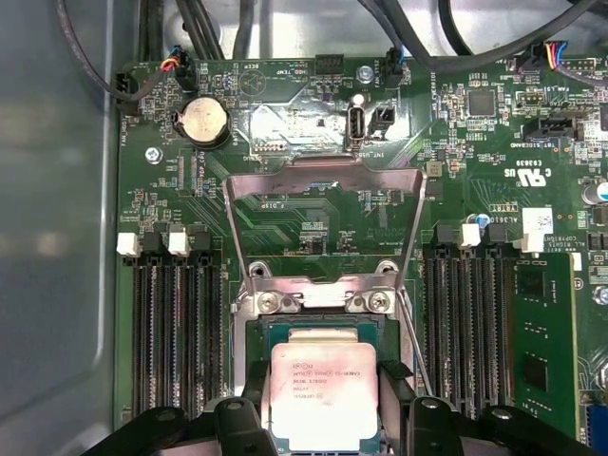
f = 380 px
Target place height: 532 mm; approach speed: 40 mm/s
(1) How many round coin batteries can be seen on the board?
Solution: Just one
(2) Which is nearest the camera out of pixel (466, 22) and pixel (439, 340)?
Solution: Pixel (439, 340)
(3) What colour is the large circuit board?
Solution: The circuit board is green.
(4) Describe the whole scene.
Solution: A green computer motherboard sits inside a metal case, with black cables running along the top. A processor is at the bottom centre between the black gripper fingers, below an open metal retention frame. Banks of memory slots stand on either side.
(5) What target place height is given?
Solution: 532 mm
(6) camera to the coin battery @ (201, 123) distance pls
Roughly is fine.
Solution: 0.16 m
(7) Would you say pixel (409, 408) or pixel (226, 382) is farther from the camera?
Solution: Pixel (226, 382)
